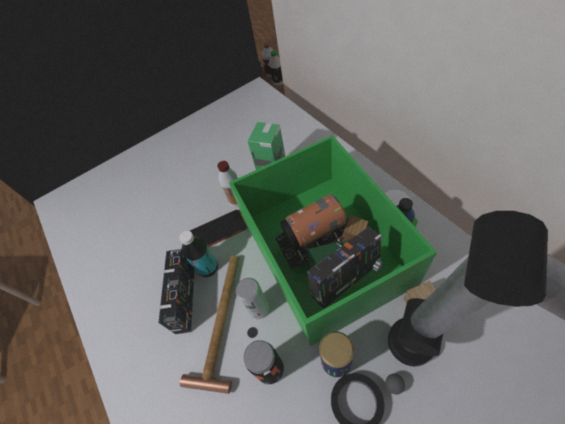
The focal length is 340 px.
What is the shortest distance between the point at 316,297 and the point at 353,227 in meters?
0.21

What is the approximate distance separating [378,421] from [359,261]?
0.31m

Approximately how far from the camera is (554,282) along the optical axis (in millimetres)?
362

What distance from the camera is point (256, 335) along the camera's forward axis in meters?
0.80

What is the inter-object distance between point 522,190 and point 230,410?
32.81 inches

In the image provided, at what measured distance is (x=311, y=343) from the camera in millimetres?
753

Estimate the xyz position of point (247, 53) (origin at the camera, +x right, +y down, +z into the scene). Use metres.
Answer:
(-0.131, -0.593, 1.270)

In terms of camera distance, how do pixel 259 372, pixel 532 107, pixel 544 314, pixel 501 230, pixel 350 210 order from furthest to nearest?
pixel 350 210
pixel 544 314
pixel 532 107
pixel 259 372
pixel 501 230

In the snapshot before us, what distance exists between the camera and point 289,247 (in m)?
0.85

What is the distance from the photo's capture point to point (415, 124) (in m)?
0.97

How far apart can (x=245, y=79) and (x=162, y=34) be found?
368 millimetres

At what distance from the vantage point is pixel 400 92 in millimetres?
956

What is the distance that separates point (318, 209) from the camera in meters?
0.77

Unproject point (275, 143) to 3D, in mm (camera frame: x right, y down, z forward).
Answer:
(-18, -180, 889)

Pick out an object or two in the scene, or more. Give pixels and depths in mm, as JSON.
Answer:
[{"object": "hammer", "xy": [215, 341], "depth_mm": 777}, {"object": "can", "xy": [252, 297], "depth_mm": 711}, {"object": "box", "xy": [176, 293], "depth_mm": 775}]

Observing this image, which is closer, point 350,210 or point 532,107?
point 532,107

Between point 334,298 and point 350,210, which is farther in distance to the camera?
point 350,210

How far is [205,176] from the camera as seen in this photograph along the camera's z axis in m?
1.10
